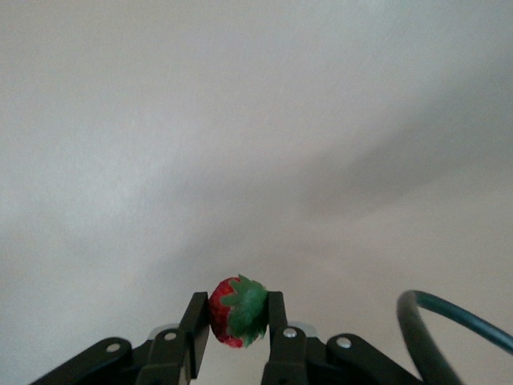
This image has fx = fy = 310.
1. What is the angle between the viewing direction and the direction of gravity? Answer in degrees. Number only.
19
